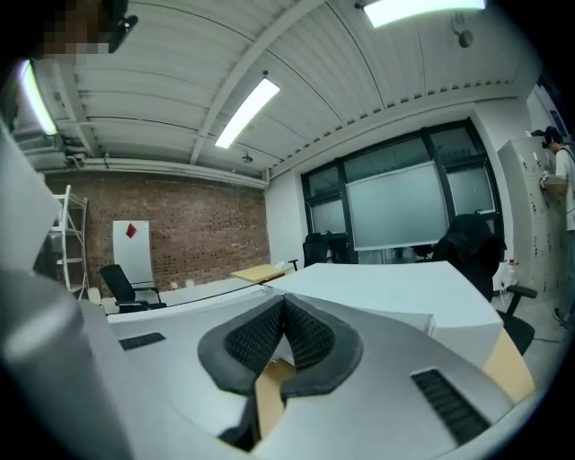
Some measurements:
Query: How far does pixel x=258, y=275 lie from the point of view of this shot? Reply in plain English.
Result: Depth: 1.52 m.
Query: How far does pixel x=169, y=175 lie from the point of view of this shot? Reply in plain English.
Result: Depth: 2.12 m.
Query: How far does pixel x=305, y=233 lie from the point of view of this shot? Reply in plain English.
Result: Depth: 3.01 m.
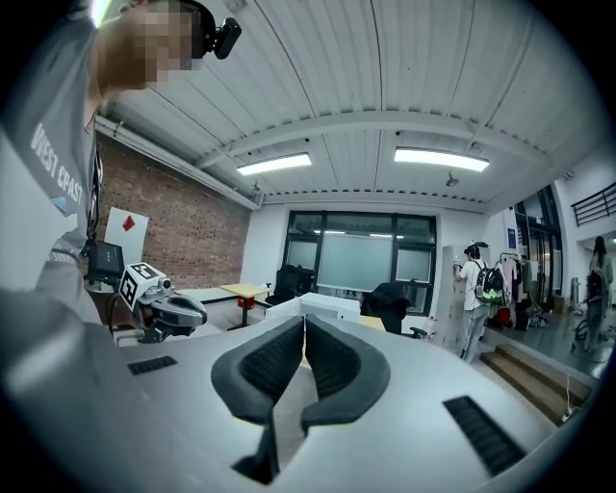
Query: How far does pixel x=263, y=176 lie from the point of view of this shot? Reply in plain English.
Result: Depth: 2.92 m.
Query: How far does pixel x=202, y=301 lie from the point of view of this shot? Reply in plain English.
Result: Depth: 2.74 m.
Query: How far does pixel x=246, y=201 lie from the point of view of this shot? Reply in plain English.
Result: Depth: 3.44 m.
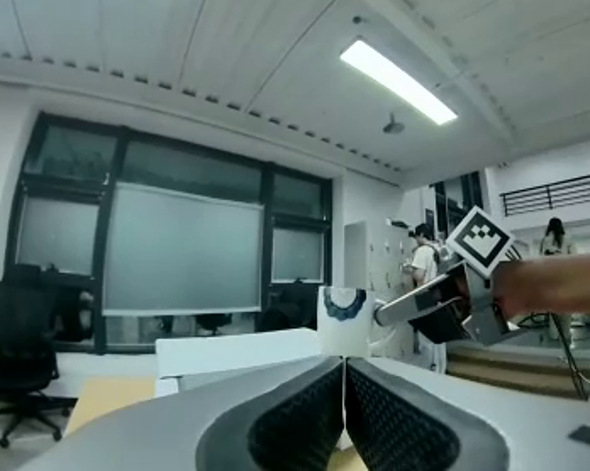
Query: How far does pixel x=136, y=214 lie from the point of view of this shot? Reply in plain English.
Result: Depth: 2.53 m.
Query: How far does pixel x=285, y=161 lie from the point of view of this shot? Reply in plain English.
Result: Depth: 3.26 m.
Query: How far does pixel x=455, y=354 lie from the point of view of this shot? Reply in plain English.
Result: Depth: 2.65 m.
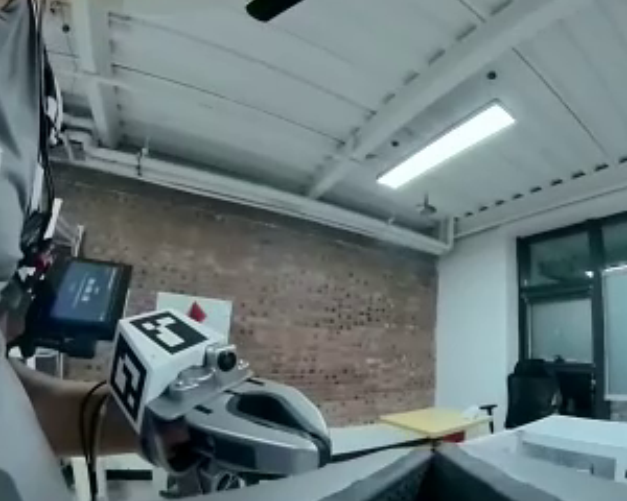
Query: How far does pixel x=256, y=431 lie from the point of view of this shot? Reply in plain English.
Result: Depth: 0.21 m.
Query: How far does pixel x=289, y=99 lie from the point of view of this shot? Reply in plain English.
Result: Depth: 2.37 m.
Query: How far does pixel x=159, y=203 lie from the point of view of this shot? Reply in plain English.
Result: Depth: 3.09 m.
